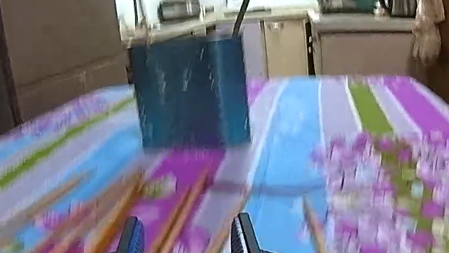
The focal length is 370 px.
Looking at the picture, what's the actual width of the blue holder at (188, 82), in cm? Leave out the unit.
14.0
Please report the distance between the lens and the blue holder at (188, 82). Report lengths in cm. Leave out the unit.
44.1
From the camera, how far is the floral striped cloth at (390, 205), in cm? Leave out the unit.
27.7
